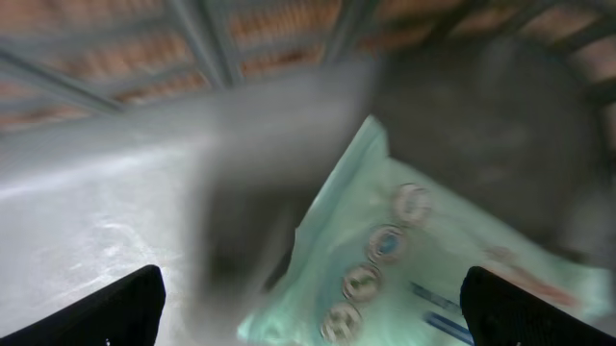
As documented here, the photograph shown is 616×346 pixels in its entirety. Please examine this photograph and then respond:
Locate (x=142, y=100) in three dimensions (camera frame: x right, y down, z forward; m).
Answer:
(-0.055, -0.024, 0.102)

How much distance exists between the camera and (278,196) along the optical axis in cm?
12.2

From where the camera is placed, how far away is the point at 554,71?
127mm

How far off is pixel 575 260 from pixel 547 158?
0.155 ft

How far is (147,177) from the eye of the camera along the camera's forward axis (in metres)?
0.114

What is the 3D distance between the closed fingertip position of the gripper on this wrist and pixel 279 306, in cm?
2.0

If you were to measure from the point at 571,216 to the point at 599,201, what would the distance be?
0.040ft

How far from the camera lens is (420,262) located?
10.8 cm

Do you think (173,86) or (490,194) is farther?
(490,194)

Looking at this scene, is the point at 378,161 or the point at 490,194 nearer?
the point at 378,161

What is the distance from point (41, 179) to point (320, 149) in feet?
0.328

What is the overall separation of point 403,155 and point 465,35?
5.1 cm

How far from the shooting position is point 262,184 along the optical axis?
0.396 ft

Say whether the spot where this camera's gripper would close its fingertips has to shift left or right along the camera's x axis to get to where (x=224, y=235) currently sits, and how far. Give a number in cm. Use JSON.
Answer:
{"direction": "left", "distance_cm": 3.2}

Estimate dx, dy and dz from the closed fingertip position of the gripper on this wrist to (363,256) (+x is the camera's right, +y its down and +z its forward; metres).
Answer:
(0.019, -0.006, 0.010)

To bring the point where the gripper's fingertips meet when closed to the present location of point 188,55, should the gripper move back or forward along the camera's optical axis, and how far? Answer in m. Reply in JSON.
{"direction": "back", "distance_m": 0.018}

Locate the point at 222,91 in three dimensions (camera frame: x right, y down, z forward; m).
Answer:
(-0.032, -0.030, 0.114)

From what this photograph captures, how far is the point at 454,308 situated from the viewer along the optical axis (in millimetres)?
109

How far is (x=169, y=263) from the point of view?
0.117 metres

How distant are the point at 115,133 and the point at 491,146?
0.495 feet

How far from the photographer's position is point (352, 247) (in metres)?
0.106

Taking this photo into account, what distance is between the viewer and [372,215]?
10.6cm

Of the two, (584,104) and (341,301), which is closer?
(341,301)

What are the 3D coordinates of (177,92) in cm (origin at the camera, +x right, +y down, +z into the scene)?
(-4.4, -2.7, 10.3)

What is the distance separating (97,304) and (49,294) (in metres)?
0.063
